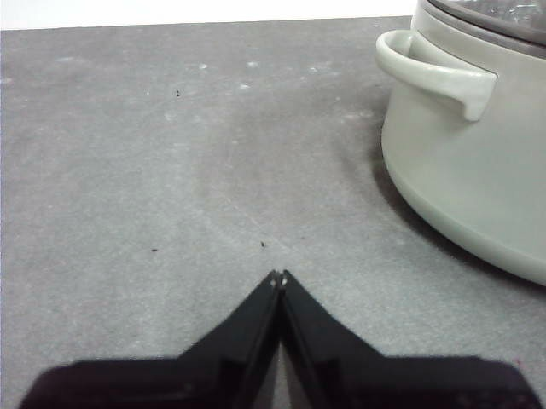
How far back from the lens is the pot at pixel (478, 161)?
about 210 mm
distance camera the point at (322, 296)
about 234 mm
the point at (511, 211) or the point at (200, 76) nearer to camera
the point at (511, 211)
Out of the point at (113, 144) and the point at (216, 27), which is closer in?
the point at (113, 144)
